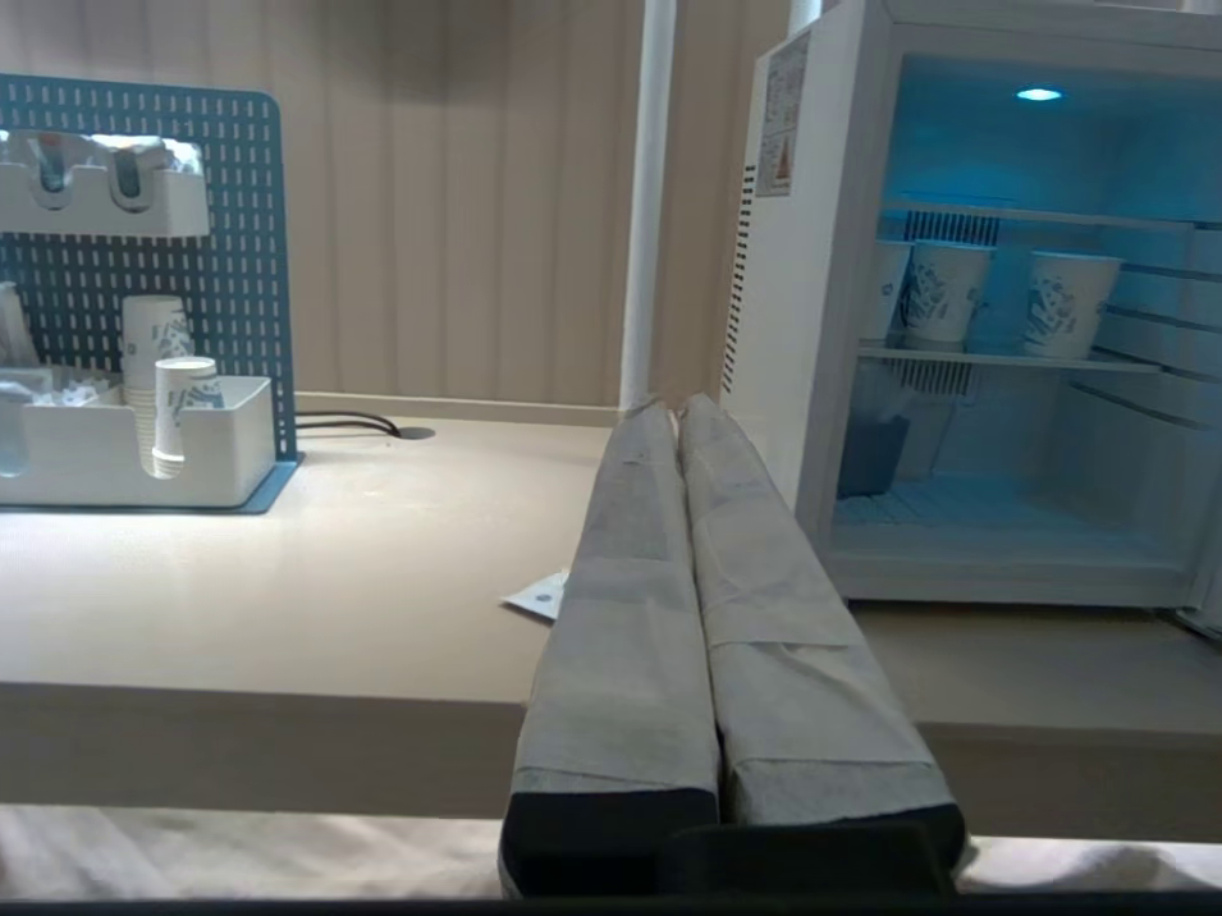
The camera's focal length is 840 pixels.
Q: How far does the camera sit from the fridge, in cm?
A: 72.2 cm.
Q: What's the span of the cup @ 1071,276 along its longest direction, in cm?
A: 8.9 cm.
Q: From the camera, how far is the cup @ 1071,276, in cm?
A: 71.3 cm.
Q: What distance is there between the cup @ 1071,276 and the fridge @ 1162,471, in cm?
A: 18.6 cm.
